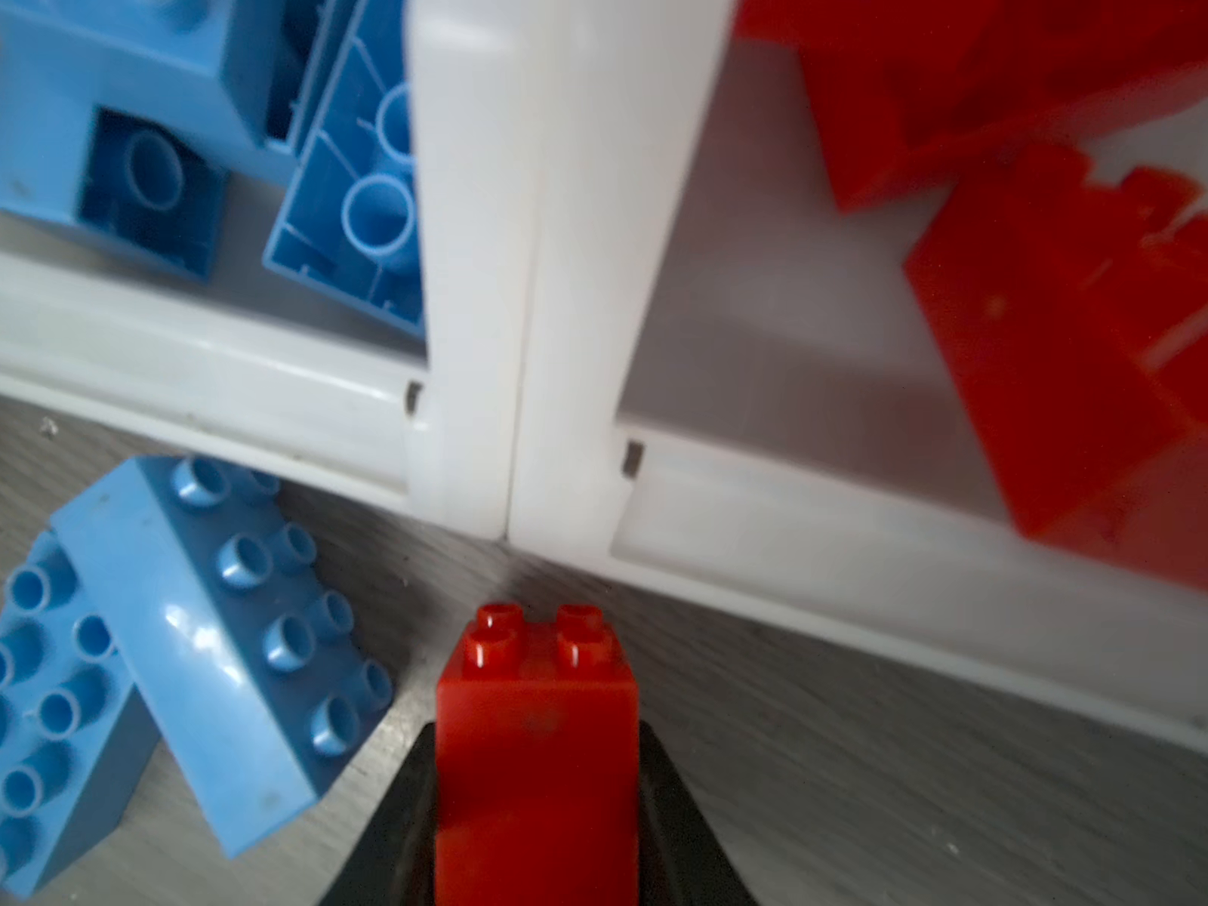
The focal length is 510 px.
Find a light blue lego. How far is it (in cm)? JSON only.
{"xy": [264, 693], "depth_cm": 8.5}
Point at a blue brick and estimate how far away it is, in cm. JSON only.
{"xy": [78, 167], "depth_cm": 8.3}
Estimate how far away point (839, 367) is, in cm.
10.1
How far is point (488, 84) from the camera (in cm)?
3.6
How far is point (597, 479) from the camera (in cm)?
6.4
